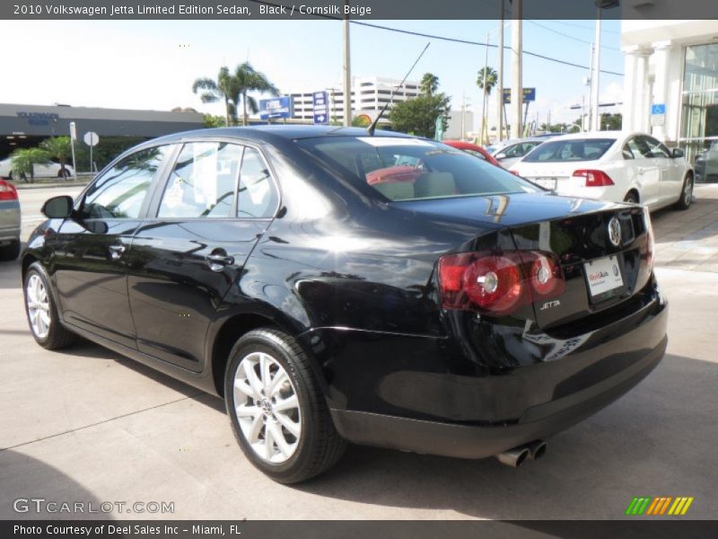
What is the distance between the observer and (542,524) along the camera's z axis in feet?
8.66

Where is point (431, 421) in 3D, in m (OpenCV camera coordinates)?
(0.27, 0.57, 2.43)

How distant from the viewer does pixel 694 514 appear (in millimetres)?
2674

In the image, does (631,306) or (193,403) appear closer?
(631,306)

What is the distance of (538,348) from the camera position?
2.40 meters

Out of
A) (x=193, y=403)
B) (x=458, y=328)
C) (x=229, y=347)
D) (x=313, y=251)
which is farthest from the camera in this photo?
(x=193, y=403)

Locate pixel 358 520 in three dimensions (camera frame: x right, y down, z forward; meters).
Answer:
(0.00, 1.04, 2.69)

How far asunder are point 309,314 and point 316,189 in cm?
59

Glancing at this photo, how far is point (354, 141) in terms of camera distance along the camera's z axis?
11.3ft

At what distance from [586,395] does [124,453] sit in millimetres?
2260

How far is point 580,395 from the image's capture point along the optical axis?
100 inches

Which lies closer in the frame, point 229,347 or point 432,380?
point 432,380

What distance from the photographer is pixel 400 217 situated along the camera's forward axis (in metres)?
2.64

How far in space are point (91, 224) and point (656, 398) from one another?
3.69 m

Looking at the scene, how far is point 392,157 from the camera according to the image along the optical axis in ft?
11.0

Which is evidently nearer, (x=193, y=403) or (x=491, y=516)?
(x=491, y=516)

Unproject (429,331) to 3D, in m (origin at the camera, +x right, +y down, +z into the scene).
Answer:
(0.26, 0.23, 2.38)

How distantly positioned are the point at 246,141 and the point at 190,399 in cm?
168

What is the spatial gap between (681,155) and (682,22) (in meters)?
8.49

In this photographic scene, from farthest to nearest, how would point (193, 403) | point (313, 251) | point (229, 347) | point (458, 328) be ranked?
point (193, 403) → point (229, 347) → point (313, 251) → point (458, 328)

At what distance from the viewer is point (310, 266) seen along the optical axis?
8.98ft

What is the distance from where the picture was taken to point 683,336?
5.12 m

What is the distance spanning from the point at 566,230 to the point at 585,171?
6410 mm
